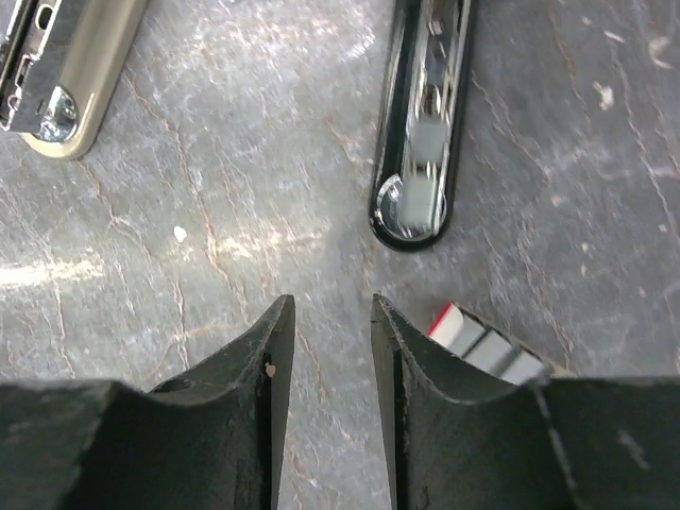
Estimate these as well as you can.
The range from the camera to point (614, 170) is eighteen centimetres.
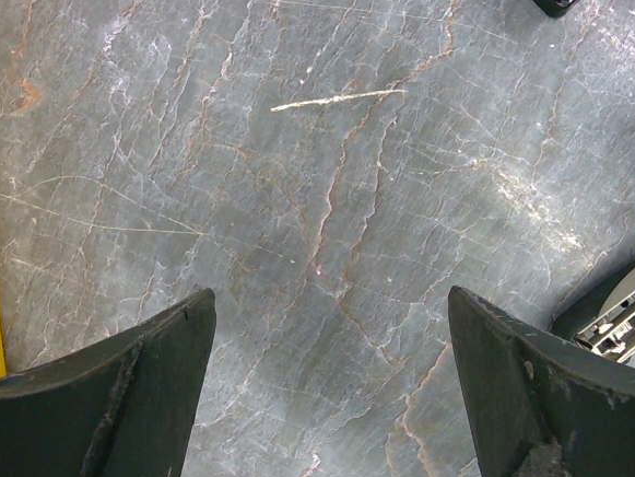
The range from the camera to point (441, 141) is twenty-two centimetres.
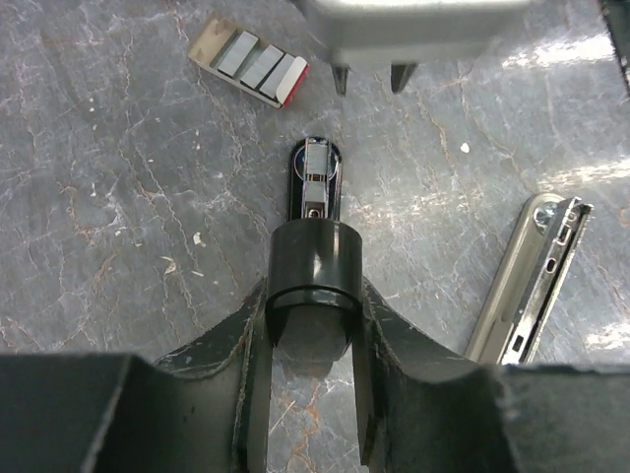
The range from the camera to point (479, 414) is three centimetres.
